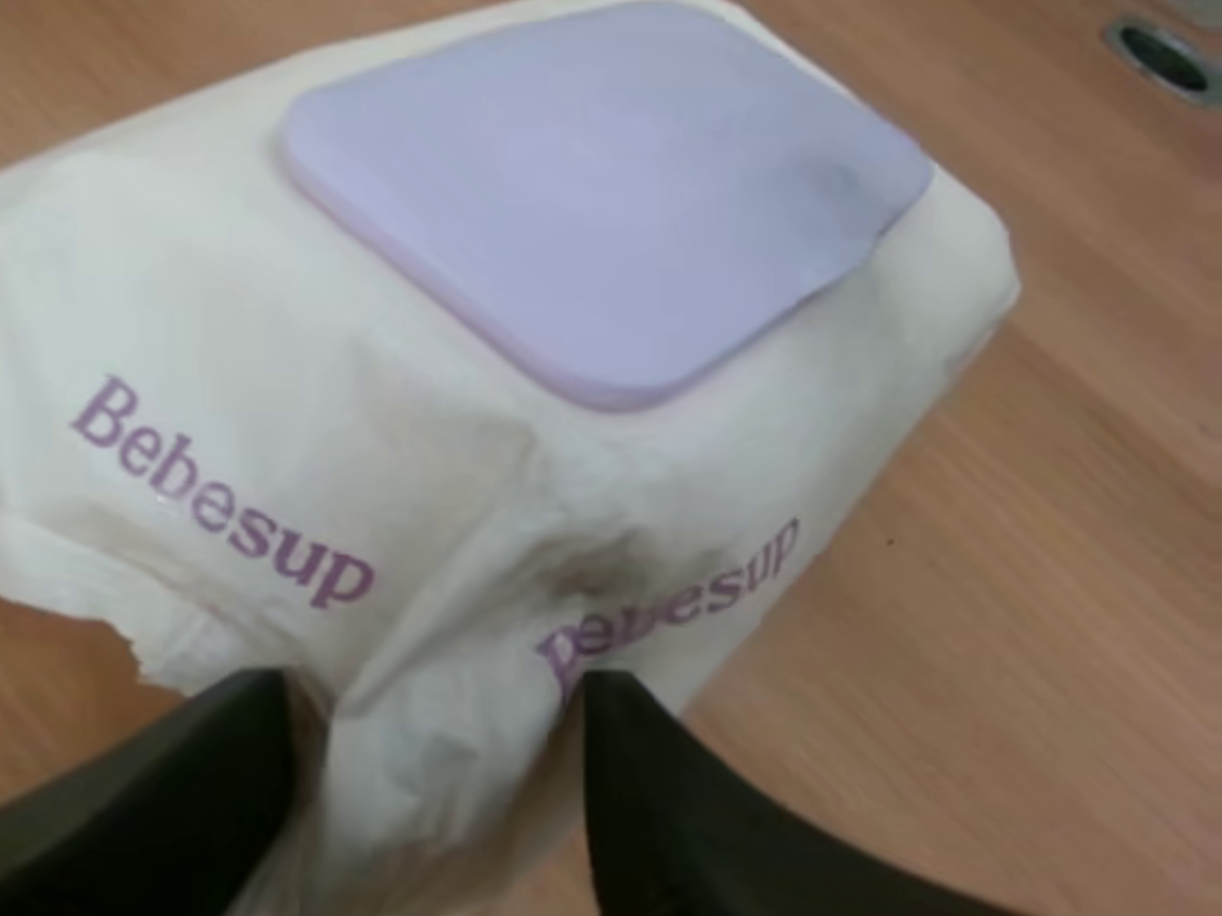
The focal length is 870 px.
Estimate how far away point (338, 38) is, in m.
0.263
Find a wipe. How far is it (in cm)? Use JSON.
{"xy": [125, 393], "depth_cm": 11.0}
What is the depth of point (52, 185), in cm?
11.4
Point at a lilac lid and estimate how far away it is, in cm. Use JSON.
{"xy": [617, 185], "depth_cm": 12.7}
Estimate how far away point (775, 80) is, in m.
0.157
